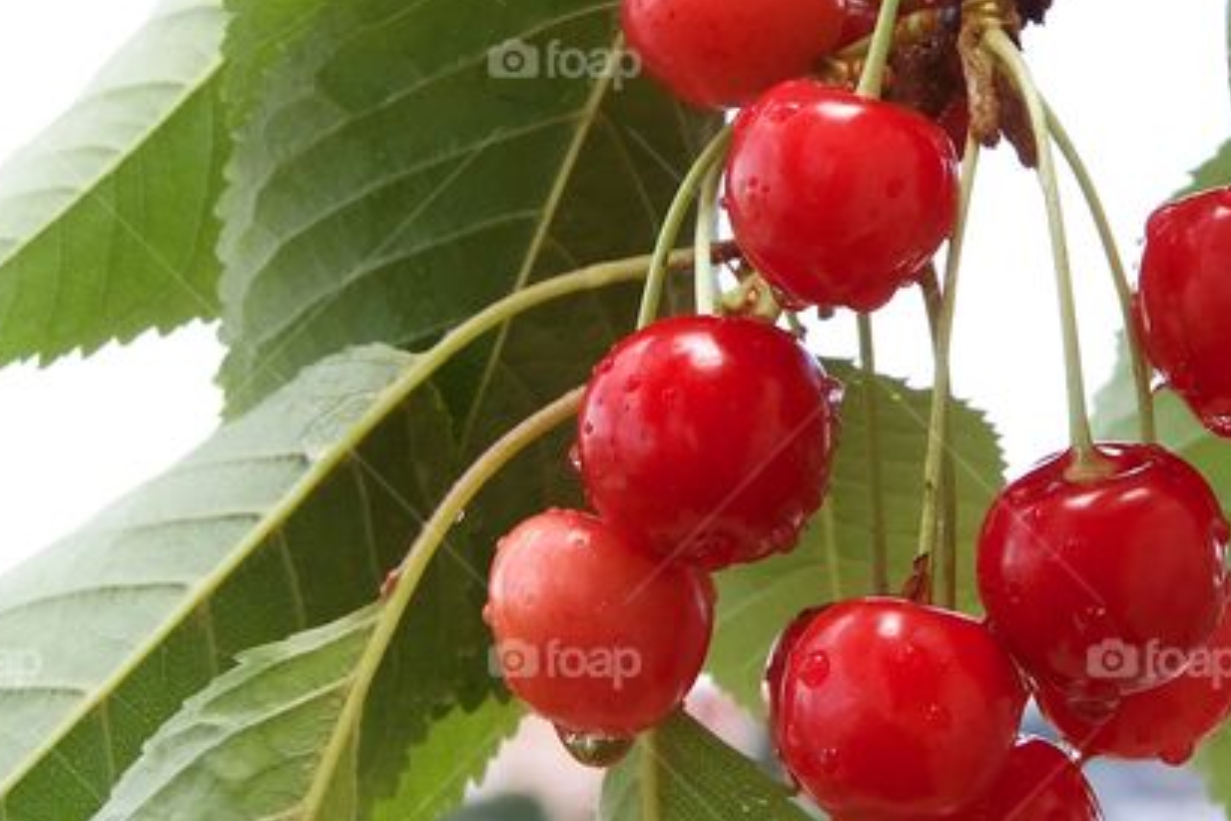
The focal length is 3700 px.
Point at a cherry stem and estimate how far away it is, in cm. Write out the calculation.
Pixel: (941, 400)
Opposite edges: (941, 597), (965, 142)
Apparent size = sqrt((965 - 941)^2 + (597 - 142)^2) = 456 px
True size: about 3.6 cm
Depth = focal length * true size / apparent size = 3700 * 3.6 / 456 = 29.2 cm
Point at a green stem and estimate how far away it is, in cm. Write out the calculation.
Pixel: (1055, 256)
Opposite edges: (1010, 40), (1091, 474)
Apparent size = sqrt((1091 - 1010)^2 + (474 - 40)^2) = 441 px
True size: about 3.4 cm
Depth = focal length * true size / apparent size = 3700 * 3.4 / 441 = 28.5 cm
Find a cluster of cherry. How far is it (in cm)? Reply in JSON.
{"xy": [1106, 531], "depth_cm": 27.3}
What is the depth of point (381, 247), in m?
0.313
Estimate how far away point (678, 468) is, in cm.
27.3
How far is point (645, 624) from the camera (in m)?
0.281
